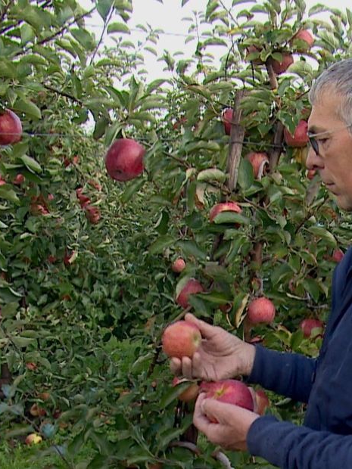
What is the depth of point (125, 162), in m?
2.092
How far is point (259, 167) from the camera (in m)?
2.168
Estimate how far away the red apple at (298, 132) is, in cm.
212.4
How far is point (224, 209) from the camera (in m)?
2.021
